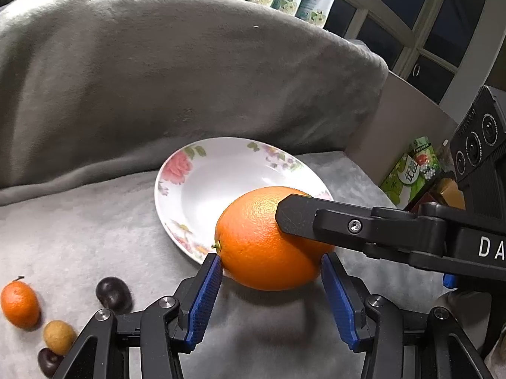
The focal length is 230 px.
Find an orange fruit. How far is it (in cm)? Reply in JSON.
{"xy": [262, 257], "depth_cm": 11.2}
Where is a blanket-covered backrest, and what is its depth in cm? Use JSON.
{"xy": [97, 80], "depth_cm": 13.1}
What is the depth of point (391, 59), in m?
1.333
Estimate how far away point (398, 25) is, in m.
1.063
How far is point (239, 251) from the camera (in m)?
0.115
